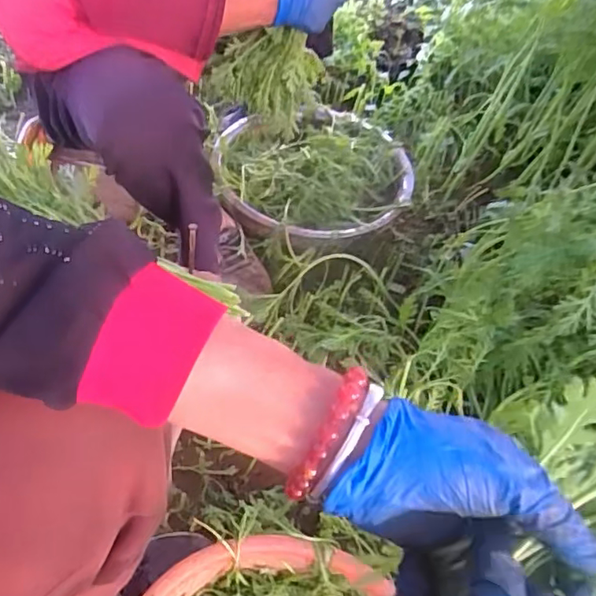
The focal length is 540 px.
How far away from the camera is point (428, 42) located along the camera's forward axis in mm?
1413

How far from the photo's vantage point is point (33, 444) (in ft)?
0.89

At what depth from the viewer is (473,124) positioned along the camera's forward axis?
1.31m

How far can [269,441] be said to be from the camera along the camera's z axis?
258 mm

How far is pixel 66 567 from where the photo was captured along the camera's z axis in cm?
29.1

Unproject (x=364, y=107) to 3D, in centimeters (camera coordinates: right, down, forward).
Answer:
(11.8, -40.2, 131.8)

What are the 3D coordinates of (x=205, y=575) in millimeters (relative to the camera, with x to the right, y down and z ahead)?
(-107, 319, 576)

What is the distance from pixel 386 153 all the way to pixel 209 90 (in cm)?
38.8

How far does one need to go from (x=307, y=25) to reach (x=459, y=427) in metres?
0.69

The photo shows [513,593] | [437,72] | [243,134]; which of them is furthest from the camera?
[437,72]

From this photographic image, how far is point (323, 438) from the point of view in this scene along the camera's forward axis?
0.25 metres

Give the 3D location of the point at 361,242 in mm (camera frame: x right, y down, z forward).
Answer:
(95, -88, 1058)

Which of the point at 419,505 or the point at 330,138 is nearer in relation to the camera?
the point at 419,505

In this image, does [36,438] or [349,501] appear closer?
[349,501]

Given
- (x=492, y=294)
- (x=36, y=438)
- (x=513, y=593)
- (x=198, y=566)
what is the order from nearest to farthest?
(x=513, y=593) < (x=36, y=438) < (x=198, y=566) < (x=492, y=294)

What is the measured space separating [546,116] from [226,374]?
3.856 ft

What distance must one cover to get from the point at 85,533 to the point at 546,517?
235 mm

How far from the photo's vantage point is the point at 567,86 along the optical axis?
3.987 ft

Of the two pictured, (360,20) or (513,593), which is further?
(360,20)

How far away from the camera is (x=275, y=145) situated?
3.596ft

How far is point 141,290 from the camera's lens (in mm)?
265

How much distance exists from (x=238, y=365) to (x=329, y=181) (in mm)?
805
